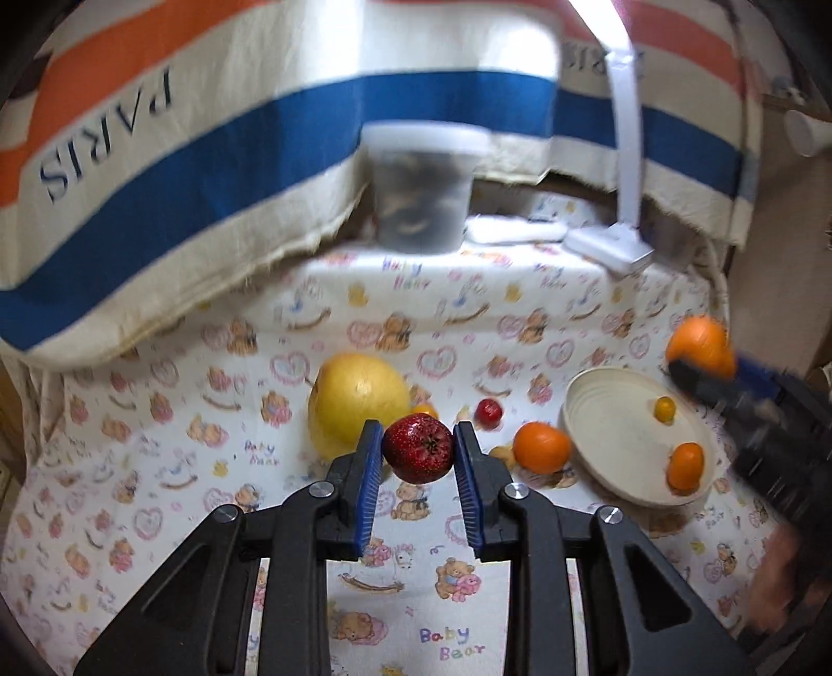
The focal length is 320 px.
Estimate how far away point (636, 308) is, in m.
0.305
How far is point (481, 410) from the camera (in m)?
0.289
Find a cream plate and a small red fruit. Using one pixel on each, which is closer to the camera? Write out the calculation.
Cream plate: pixel (625, 446), depth: about 25.7 cm
Small red fruit: pixel (417, 444), depth: about 10.9 cm
Comparison: 10.9 < 25.7
Closer to the camera: small red fruit
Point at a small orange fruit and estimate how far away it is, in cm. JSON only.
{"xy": [541, 446], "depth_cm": 22.6}
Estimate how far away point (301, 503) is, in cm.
6.9
